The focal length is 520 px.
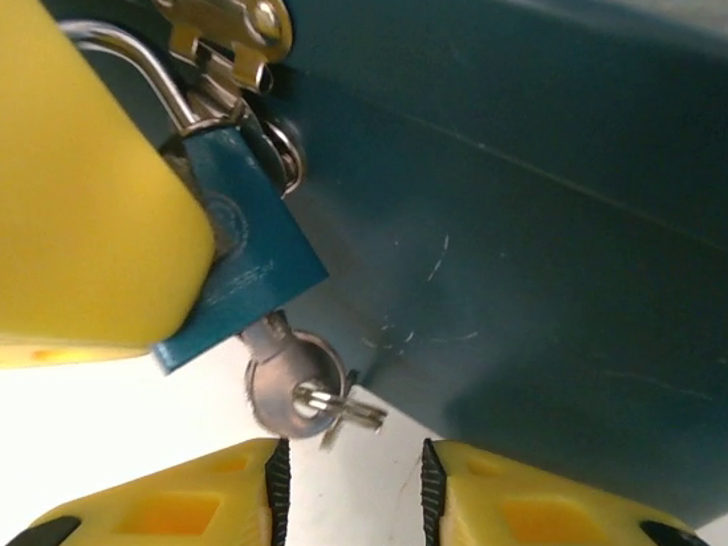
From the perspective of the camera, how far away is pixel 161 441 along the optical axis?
0.514 feet

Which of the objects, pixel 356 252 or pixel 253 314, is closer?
pixel 253 314

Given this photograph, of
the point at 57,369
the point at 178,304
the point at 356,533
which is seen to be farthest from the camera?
the point at 57,369

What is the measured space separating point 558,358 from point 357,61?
55 millimetres

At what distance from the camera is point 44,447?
0.518 ft

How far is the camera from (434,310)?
0.308 feet

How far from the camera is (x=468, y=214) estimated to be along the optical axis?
6.9 cm

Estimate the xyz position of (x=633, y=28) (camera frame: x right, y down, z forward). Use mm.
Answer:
(21, -19, 41)

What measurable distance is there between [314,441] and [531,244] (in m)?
0.11

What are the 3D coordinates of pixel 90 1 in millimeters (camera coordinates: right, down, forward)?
(-41, -40, 76)

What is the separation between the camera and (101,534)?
60 mm

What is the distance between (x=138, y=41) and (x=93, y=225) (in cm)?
3.7

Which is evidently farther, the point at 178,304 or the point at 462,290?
the point at 462,290

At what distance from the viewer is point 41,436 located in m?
0.16

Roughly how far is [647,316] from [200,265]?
55mm

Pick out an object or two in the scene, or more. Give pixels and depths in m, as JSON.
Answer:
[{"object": "dark blue box", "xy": [550, 187], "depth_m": 0.058}, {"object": "silvery key", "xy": [292, 383], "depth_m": 0.084}, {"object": "small blue padlock", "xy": [243, 247], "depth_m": 0.067}]

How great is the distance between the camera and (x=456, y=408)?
12.4 centimetres

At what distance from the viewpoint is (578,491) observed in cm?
7.2
